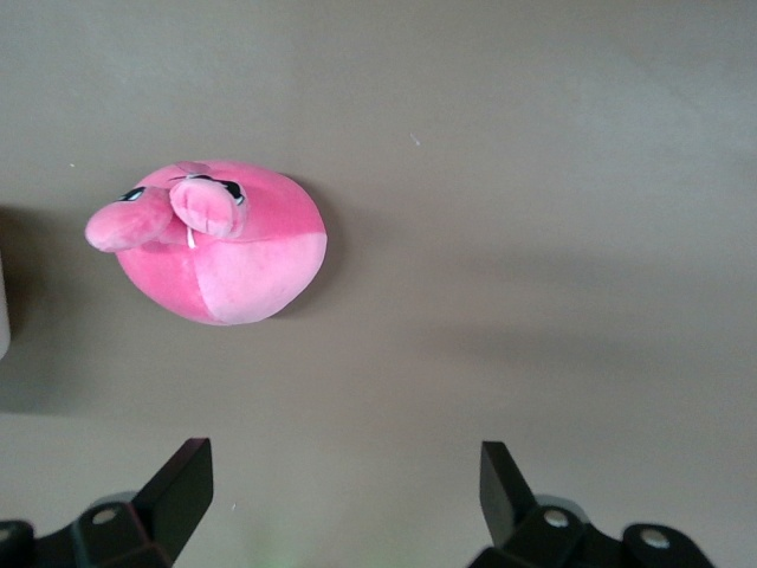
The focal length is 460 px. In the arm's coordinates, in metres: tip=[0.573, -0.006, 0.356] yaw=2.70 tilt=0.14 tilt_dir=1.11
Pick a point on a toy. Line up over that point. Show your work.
Toy: at (212, 243)
Going straight down, the gripper lands at: (368, 257)
Error right in the image ≈ -0.118 m
Error up in the image ≈ 0.043 m
Image right, in the arm's axes = (cos(yaw), sin(yaw)) = (cos(2.70), sin(2.70)) = (-0.904, 0.427)
Image up, in the arm's axes = (-sin(yaw), cos(yaw)) = (-0.427, -0.904)
Move = error right * image right + error up * image up = -0.118 * (-0.904, 0.427) + 0.043 * (-0.427, -0.904) = (0.088, -0.089) m
Target = tip + move = (0.573, -0.006) + (0.088, -0.089) = (0.661, -0.095) m
Distance to move = sqrt(0.088^2 + (-0.089)^2) = 0.125 m
Lined up already (within 0.02 m)? 0.125 >= 0.02, so no
